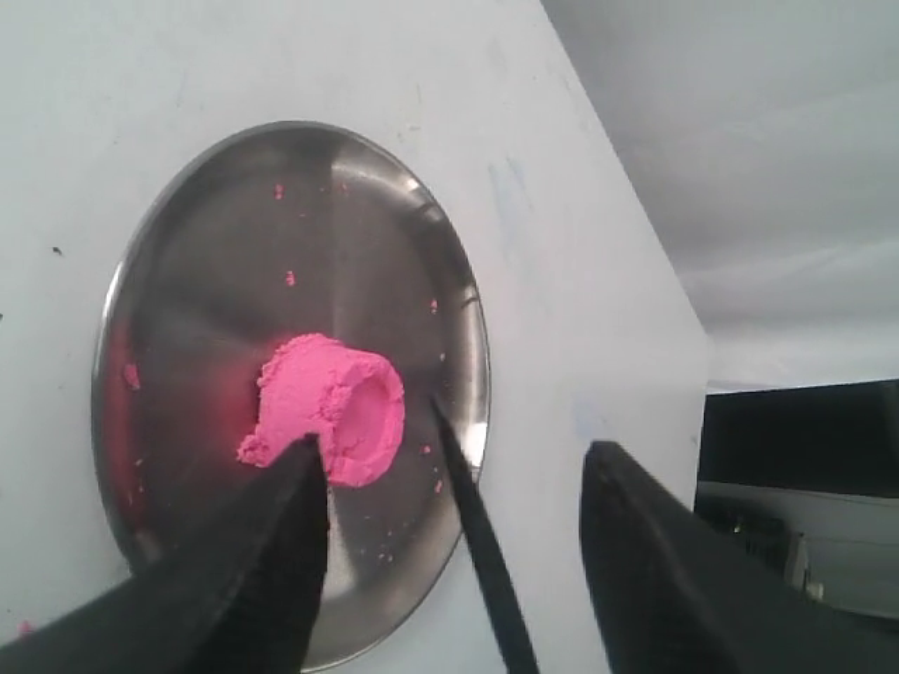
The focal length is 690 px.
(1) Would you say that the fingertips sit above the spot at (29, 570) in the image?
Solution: yes
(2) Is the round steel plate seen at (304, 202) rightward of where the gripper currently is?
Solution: no
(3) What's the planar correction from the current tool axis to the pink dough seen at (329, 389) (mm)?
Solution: 54 left and 69 down
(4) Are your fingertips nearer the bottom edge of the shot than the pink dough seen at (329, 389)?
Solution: yes
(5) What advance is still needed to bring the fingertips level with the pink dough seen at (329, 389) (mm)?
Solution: 171
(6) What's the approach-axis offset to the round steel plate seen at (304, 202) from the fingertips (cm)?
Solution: 24.9
